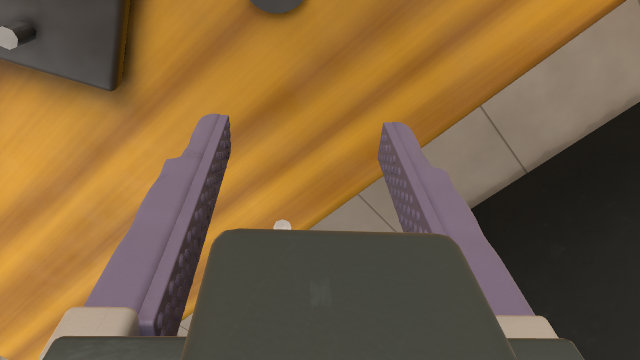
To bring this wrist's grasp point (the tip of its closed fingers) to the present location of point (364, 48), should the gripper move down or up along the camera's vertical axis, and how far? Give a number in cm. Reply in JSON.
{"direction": "up", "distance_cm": 8.0}

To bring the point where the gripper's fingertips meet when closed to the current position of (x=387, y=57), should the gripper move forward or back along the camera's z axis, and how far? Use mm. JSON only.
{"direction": "forward", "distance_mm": 141}

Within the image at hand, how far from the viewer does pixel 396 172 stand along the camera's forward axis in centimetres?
14.0

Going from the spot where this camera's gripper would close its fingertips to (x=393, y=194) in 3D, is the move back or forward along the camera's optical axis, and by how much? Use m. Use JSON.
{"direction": "back", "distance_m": 0.025}

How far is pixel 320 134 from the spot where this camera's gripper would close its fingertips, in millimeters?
174

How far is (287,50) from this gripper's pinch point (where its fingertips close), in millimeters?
157

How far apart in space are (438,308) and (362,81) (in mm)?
291

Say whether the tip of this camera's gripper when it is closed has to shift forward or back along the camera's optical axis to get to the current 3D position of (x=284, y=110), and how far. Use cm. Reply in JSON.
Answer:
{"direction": "forward", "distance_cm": 16.0}

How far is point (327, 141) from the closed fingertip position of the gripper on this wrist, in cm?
17.7

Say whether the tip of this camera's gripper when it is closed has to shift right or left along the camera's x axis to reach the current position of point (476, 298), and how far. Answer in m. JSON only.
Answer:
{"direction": "right", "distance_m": 0.022}

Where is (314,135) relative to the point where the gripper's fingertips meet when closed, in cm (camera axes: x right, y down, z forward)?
(0.1, -1.9, 17.3)

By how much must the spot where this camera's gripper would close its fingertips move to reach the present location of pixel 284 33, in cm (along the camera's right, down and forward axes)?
(-2.0, -8.8, 12.9)

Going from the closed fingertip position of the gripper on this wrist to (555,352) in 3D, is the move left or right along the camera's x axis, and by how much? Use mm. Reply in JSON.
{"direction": "right", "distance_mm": 42}

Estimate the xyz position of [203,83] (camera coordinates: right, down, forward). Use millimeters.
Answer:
(-89, -74, 313)

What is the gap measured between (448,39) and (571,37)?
0.095 meters

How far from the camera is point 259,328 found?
0.124 feet

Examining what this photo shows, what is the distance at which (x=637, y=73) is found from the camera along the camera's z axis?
114.6 centimetres

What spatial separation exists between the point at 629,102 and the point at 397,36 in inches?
48.54

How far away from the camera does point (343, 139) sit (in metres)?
0.343

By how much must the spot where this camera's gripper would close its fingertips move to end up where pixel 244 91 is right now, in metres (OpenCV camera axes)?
(-0.053, -0.051, 0.150)
